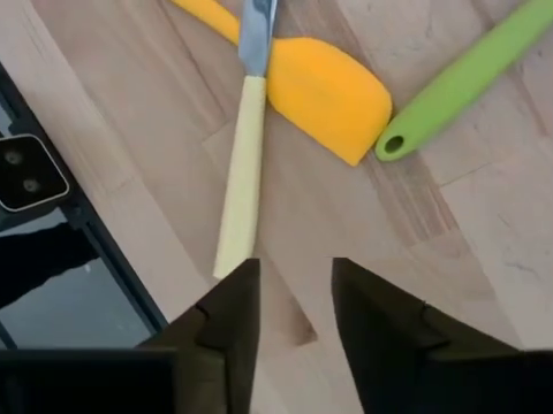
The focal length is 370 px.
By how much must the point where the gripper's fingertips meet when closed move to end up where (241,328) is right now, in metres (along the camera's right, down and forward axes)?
(-0.012, 0.003, -0.042)

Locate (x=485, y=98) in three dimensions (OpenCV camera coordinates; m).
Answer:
(0.086, -0.045, 0.158)

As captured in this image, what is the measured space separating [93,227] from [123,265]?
0.103 ft

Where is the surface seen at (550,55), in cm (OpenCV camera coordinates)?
(10.5, -5.8, 14.8)

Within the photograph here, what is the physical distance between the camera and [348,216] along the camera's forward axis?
0.188 metres

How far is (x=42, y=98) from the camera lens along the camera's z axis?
219 mm

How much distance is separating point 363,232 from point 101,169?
0.157 meters

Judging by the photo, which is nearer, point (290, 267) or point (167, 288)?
point (290, 267)

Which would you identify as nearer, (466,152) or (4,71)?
(466,152)

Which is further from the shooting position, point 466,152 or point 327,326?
point 327,326

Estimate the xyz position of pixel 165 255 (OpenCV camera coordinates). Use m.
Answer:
(-0.069, 0.030, 0.227)

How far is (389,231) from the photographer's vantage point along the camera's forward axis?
0.607 feet

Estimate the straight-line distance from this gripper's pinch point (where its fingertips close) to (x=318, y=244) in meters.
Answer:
0.089

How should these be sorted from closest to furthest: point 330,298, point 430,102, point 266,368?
point 430,102 → point 330,298 → point 266,368

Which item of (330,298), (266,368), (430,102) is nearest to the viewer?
(430,102)

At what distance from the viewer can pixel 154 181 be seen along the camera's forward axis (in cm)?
21.3

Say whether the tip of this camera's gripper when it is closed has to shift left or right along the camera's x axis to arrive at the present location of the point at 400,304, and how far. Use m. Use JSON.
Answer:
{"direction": "right", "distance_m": 0.019}

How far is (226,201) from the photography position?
7.67 inches

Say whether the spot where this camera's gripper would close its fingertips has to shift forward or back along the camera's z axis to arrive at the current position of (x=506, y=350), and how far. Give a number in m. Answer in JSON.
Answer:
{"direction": "back", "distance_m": 0.050}

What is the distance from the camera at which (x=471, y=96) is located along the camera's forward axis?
0.151 metres

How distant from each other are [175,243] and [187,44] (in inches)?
4.37

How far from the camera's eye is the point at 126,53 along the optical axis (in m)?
0.195

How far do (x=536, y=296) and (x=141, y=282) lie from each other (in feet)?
0.711

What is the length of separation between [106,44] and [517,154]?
20.6cm

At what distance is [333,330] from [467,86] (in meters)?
0.138

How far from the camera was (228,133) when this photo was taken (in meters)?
0.192

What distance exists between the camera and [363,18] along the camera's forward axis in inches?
6.33
